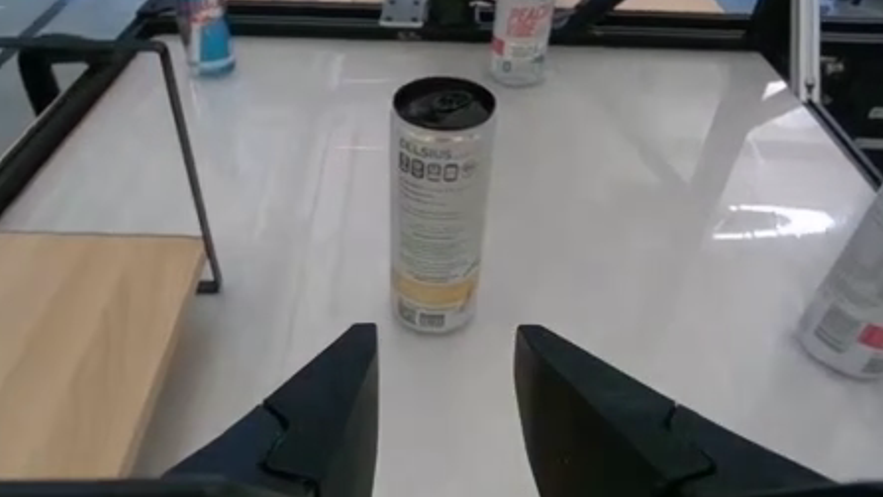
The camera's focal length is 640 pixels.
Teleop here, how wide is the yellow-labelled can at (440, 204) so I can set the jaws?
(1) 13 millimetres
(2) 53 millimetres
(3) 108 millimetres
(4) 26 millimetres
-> (2)
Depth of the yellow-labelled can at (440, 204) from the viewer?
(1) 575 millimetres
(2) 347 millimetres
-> (2)
